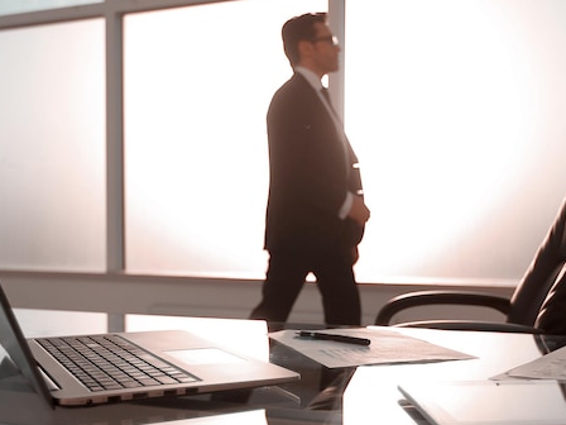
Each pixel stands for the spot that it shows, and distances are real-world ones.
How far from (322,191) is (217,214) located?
1496mm

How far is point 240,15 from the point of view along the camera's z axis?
426 cm

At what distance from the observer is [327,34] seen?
316 cm

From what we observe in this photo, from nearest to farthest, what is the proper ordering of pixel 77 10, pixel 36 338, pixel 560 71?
pixel 36 338
pixel 560 71
pixel 77 10

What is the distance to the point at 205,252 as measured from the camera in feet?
14.4

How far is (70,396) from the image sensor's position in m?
0.75

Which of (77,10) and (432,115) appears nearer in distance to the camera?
(432,115)

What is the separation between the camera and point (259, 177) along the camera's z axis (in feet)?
14.0

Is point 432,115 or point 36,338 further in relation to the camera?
point 432,115

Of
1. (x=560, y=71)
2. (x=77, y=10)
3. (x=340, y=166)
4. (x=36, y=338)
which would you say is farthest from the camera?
(x=77, y=10)

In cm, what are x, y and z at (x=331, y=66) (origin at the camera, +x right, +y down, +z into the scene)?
(21, -63, 313)

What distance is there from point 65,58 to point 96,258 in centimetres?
133

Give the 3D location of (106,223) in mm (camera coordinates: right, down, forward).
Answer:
(-1112, 68, 4560)

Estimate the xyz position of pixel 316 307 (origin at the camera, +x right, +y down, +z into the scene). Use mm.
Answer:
(184, 526, 4028)

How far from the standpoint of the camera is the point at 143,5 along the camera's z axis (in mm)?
4406

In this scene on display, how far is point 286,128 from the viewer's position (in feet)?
9.65

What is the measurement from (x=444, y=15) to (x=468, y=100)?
1.54ft

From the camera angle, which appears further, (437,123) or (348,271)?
(437,123)

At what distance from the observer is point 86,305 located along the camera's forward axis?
4.60 metres

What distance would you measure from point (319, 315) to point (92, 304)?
1.51 metres

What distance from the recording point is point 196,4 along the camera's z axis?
4330 mm

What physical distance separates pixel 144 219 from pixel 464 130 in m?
2.02

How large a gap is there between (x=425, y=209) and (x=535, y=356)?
2.87 m
